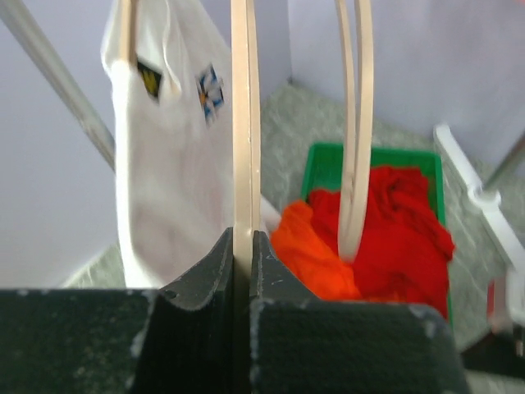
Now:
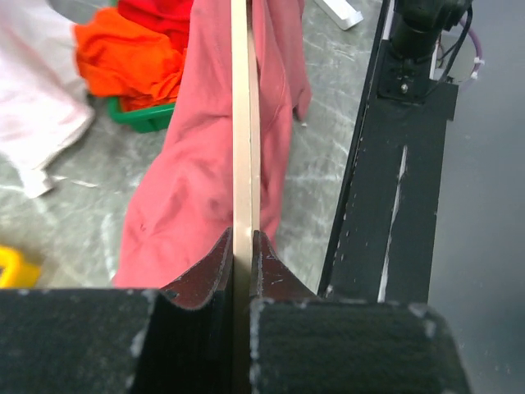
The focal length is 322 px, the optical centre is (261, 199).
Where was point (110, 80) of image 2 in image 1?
hidden
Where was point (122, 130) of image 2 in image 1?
hidden
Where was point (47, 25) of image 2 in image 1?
hidden
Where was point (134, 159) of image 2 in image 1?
hidden
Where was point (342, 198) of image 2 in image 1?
out of view
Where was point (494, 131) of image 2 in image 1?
out of view
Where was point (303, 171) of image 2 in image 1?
out of view
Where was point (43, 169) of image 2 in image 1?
hidden
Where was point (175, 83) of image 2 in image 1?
hidden
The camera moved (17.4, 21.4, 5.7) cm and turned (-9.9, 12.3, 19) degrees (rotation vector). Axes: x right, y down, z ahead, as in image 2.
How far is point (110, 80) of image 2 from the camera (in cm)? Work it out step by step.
Match in image 1: hidden, so can't triangulate
Estimated depth ≈ 44.1 cm
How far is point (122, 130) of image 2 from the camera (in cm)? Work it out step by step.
Match in image 1: hidden, so can't triangulate
Estimated depth ≈ 50.6 cm
